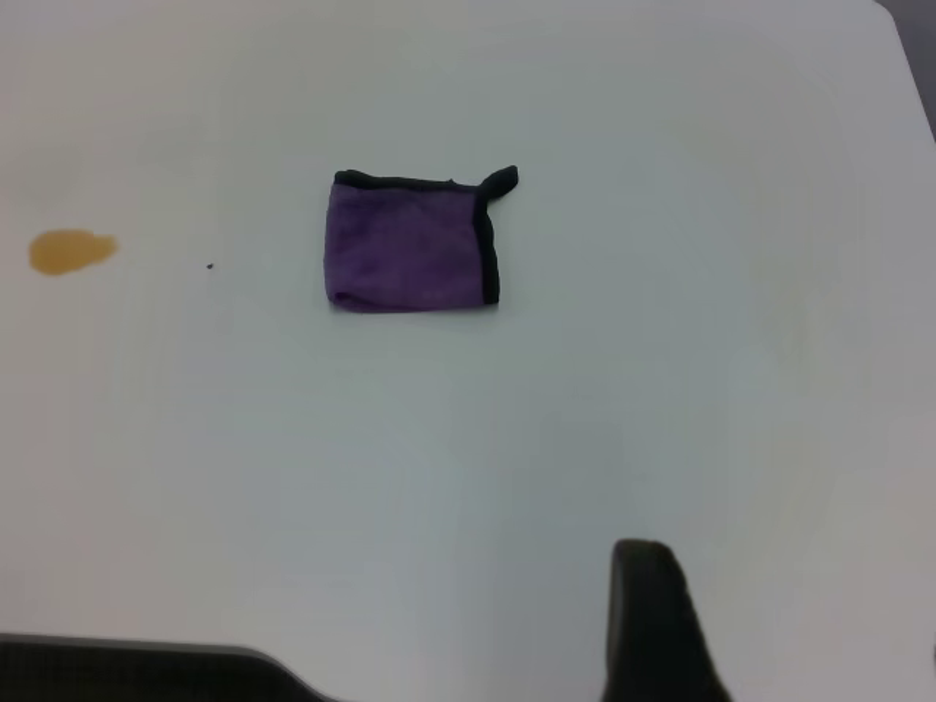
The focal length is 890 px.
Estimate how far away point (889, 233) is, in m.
0.624
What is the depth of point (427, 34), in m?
0.723
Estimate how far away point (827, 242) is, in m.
0.618
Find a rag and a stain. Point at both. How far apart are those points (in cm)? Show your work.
Rag: at (411, 244), depth ~ 58.9 cm
Stain: at (69, 253), depth ~ 59.3 cm
Gap across the image ~ 22.6 cm
Depth gap = 59.3 - 58.9 = 0.4 cm
Total distance = sqrt(gap across the image**2 + depth gap**2) = sqrt(22.6**2 + 0.4**2) = 22.6 cm
